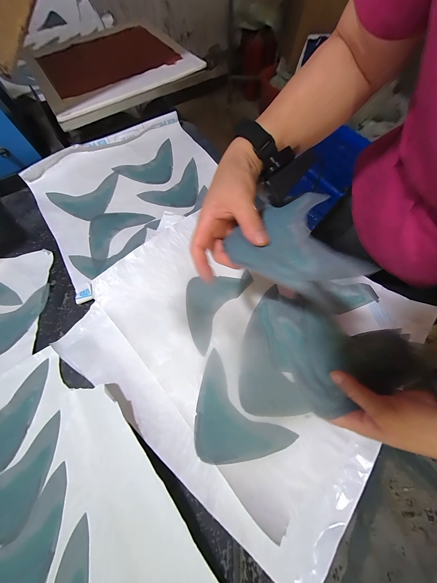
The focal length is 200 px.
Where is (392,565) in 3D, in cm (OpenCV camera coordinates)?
(21.6, 34.0, 24.9)

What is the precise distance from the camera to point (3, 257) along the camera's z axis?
429mm

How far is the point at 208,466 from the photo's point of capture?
0.940 ft

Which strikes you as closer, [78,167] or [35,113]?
[78,167]

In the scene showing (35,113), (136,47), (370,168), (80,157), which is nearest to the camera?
(370,168)

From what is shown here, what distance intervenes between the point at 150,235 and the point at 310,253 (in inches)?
14.31

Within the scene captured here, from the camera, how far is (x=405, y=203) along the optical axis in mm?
286

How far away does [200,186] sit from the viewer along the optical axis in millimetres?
504

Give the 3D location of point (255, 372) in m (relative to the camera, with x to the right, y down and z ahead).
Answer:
(0.063, 0.137, 0.338)

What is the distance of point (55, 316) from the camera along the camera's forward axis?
0.39 metres

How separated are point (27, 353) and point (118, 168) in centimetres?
46.6

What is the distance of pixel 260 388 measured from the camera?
0.33 m

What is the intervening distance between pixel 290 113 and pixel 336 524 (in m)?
0.51

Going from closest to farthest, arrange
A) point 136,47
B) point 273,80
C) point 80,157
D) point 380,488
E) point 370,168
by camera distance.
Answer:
point 380,488
point 370,168
point 80,157
point 136,47
point 273,80

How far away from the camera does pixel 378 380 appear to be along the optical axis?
0.828 ft

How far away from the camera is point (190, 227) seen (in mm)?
438

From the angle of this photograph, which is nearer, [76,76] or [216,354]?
[216,354]

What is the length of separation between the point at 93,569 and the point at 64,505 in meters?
0.08

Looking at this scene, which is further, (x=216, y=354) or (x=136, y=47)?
(x=136, y=47)

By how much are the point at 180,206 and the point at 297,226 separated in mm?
343

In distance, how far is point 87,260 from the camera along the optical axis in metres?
0.43

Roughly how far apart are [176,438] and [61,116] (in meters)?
0.69

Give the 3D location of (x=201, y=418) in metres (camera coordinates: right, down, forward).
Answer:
(-0.026, 0.201, 0.316)
